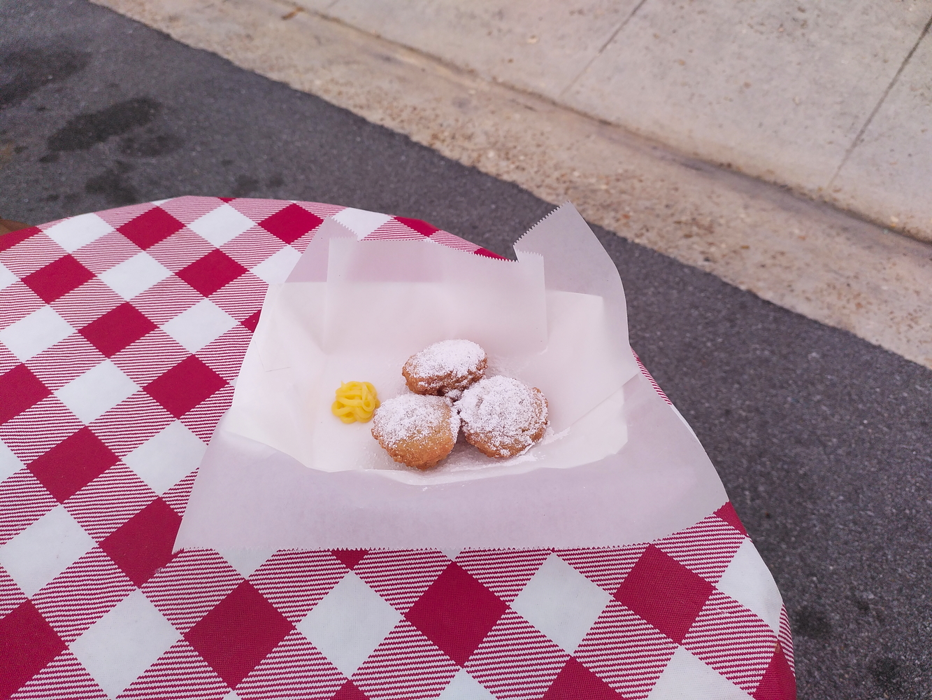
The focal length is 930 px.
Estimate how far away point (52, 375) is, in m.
0.59
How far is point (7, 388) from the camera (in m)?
0.58
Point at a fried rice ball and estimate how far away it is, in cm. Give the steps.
Position in the image: (417, 428)
Endpoints: (372, 425), (458, 432)
Size in pixels = √((458 - 372)² + (432 - 425)²) = 86 px
Real size ≈ 4.9 cm
Distance = focal length · real size / size in pixels = 930 · 4.9 / 86 = 53.0 cm
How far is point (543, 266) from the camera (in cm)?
53.5
